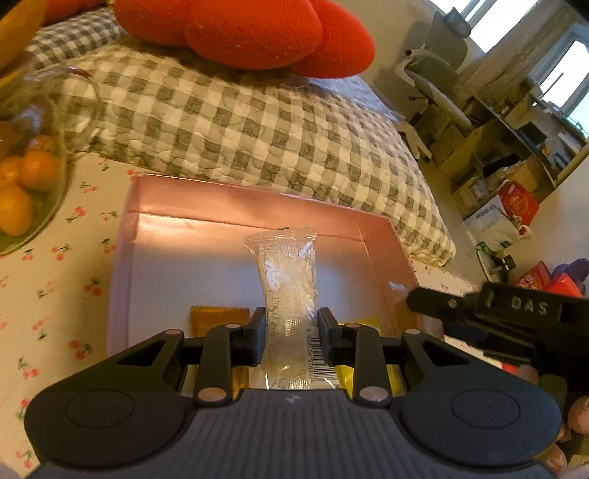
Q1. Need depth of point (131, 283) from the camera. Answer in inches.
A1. Point (131, 283) appears at a camera distance of 6.7in.

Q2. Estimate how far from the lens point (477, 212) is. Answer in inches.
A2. From the look of it, point (477, 212) is 56.8in from the camera.

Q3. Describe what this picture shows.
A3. A black gripper holds a clear plastic packet over a pinkish open box on a cherry-patterned cloth, with a checked cushion behind it and a cluttered room in the background.

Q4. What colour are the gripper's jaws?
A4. Black

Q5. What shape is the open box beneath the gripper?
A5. Rectangular

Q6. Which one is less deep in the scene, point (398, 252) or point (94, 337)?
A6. Between point (398, 252) and point (94, 337), the one more in the foreground is point (94, 337).

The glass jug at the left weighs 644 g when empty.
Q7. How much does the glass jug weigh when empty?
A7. 644 g

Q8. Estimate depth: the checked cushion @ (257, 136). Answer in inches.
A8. The checked cushion @ (257, 136) lies at roughly 9.8in from the camera.

